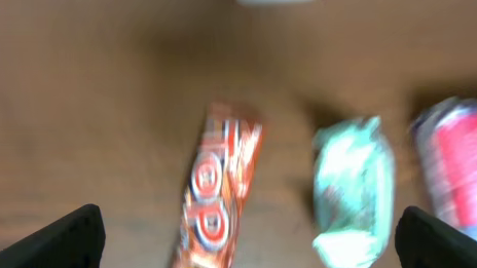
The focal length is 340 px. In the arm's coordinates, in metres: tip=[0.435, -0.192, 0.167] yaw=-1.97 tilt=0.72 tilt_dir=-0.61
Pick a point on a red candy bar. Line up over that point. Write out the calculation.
Red candy bar: pixel (217, 192)
Spot straight below the gripper: (207, 204)
Error right in the image ≈ 0.006 m
Error up in the image ≈ 0.008 m
Image right, in the arm's axes = (cos(yaw), sin(yaw)) = (cos(-1.97), sin(-1.97)) = (-0.389, -0.921)
Image up, in the arm's axes = (-sin(yaw), cos(yaw)) = (0.921, -0.389)
Move = error right * image right + error up * image up = 0.006 * (-0.389, -0.921) + 0.008 * (0.921, -0.389) = (0.005, -0.009) m
Target = tip + move = (0.435, -0.192) + (0.005, -0.009) = (0.440, -0.201) m
Distance to move = sqrt(0.005^2 + (-0.009)^2) = 0.010 m
Lined up already (within 0.02 m)? 0.010 < 0.02, so yes
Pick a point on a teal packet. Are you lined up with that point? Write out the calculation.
Teal packet: pixel (354, 179)
Spot straight below the gripper: (207, 204)
Error right in the image ≈ 0.101 m
Error up in the image ≈ 0.019 m
Image right, in the arm's axes = (cos(yaw), sin(yaw)) = (cos(-1.97), sin(-1.97)) = (-0.389, -0.921)
Image up, in the arm's axes = (-sin(yaw), cos(yaw)) = (0.921, -0.389)
Move = error right * image right + error up * image up = 0.101 * (-0.389, -0.921) + 0.019 * (0.921, -0.389) = (-0.022, -0.100) m
Target = tip + move = (0.435, -0.192) + (-0.022, -0.100) = (0.413, -0.292) m
Distance to move = sqrt((-0.022)^2 + (-0.100)^2) = 0.102 m
Lined up (within 0.02 m)? 0.102 >= 0.02, so no
